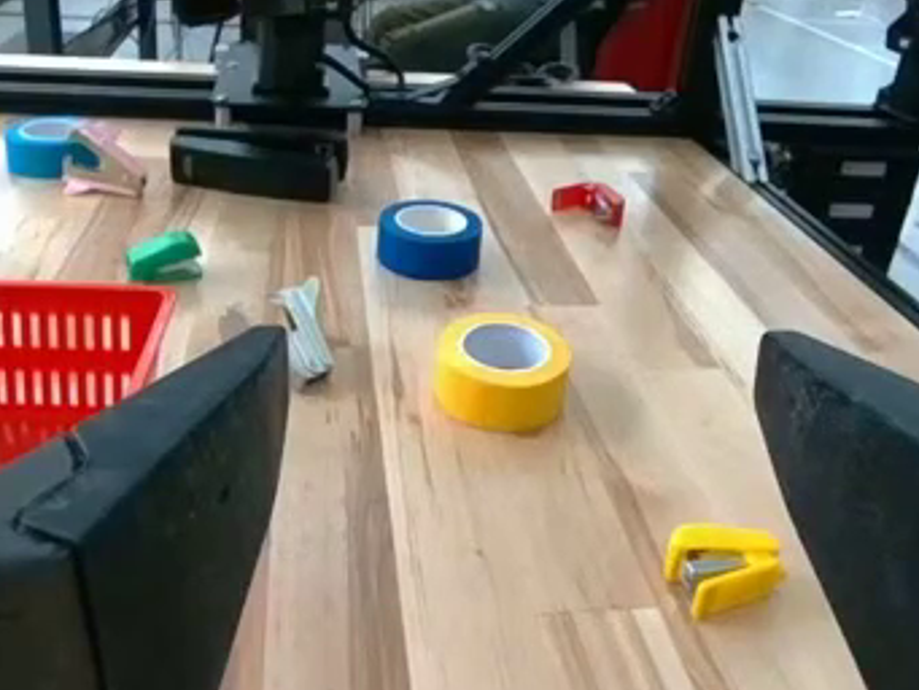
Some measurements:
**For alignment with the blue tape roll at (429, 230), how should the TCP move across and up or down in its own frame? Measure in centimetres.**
Left by 2.5 cm; down by 12.1 cm

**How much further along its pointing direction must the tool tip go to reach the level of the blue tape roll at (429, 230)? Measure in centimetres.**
~39.5 cm

